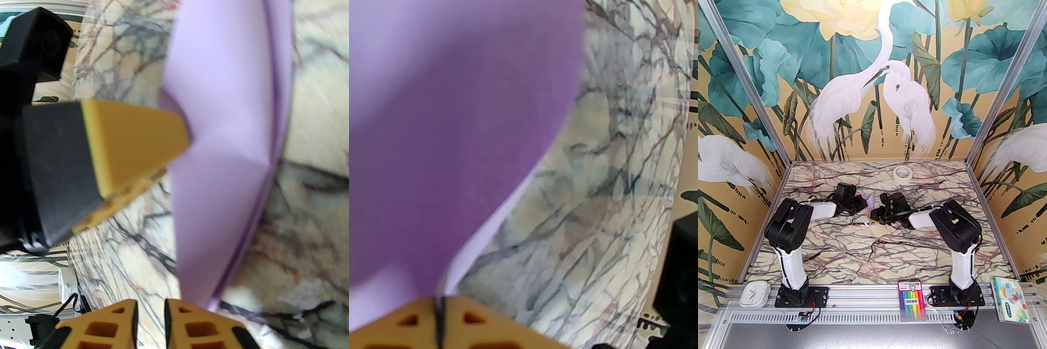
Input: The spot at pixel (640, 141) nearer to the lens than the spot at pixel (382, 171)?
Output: No
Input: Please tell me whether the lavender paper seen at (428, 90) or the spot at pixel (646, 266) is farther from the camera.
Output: The farther one is the spot at pixel (646, 266).
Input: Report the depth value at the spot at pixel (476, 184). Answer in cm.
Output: 10.5 centimeters.
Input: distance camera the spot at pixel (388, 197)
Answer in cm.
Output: The camera is 9.3 centimeters from the spot at pixel (388, 197).
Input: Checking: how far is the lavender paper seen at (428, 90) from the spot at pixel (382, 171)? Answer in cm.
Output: Estimated: 2.3 centimeters.
